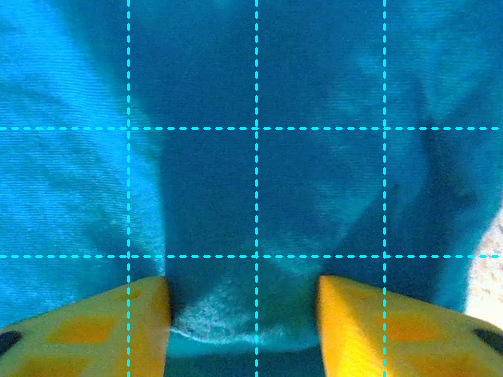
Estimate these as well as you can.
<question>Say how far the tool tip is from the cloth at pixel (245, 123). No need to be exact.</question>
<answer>5 cm</answer>
